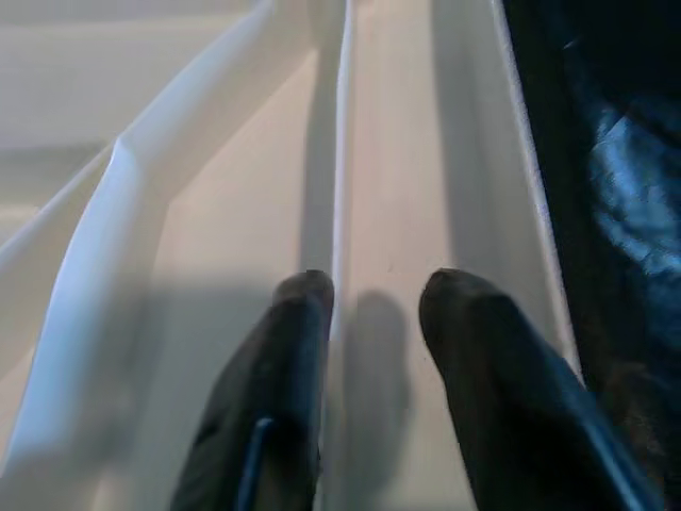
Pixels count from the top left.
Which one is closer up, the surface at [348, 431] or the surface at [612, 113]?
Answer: the surface at [348, 431]
